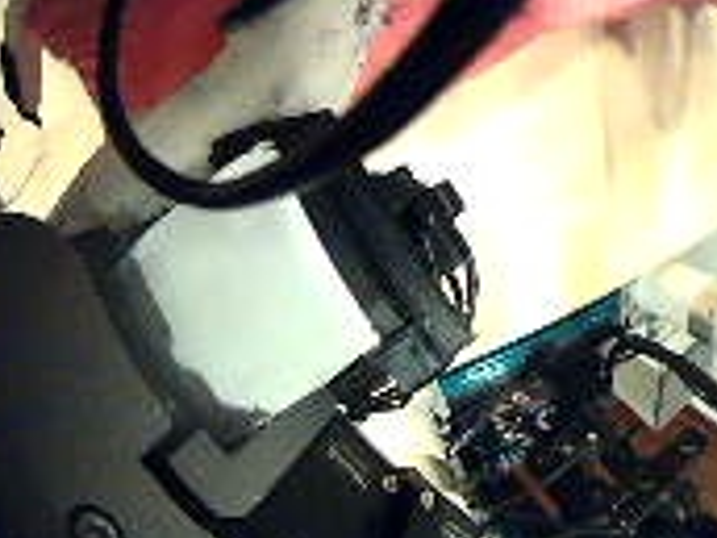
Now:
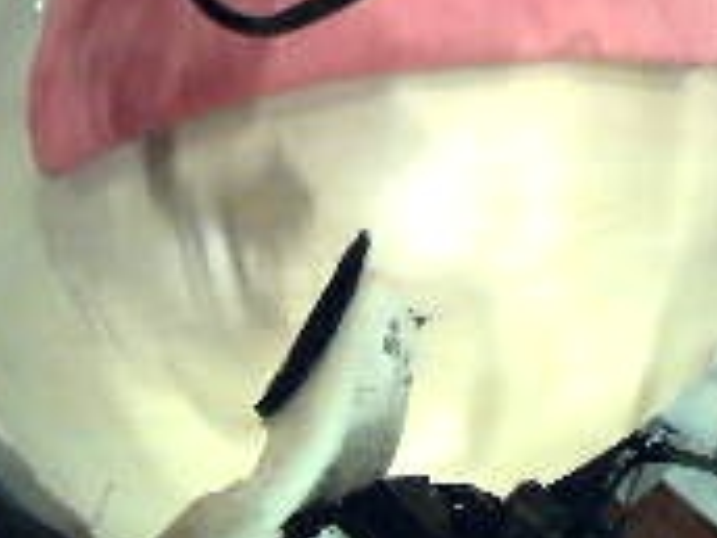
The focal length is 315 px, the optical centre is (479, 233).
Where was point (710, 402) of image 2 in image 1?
[679, 281]
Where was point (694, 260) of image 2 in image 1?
[602, 129]
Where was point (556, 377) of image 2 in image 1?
[478, 218]
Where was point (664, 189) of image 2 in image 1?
[543, 69]
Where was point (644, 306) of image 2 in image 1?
[551, 164]
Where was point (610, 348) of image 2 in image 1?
[526, 198]
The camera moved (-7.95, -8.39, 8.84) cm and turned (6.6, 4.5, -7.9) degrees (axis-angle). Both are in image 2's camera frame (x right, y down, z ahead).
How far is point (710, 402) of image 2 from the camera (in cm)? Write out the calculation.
In image 1: (679, 281)
Lens distortion: too large to triangulate
Depth: about 34.6 cm
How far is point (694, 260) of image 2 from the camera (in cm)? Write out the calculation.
In image 1: (602, 129)
Lens distortion: too large to triangulate
Depth: about 26.0 cm
